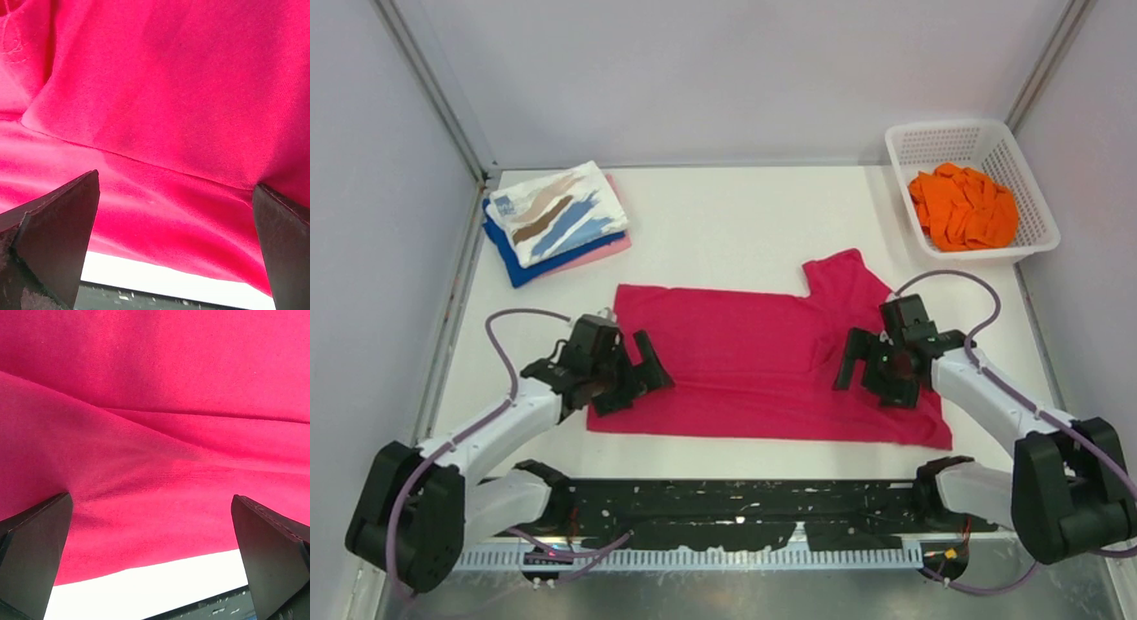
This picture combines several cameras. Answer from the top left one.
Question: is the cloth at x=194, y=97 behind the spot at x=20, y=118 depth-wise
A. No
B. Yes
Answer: A

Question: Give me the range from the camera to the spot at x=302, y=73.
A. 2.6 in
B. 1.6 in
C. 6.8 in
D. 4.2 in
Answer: D

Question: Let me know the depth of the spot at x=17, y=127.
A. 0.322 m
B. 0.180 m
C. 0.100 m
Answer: B

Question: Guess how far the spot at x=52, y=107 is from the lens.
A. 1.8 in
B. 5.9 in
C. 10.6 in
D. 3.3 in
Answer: B

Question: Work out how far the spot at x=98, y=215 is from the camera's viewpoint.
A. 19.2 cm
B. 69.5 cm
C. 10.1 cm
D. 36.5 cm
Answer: A

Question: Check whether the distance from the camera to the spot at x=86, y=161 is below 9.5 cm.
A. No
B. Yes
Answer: A

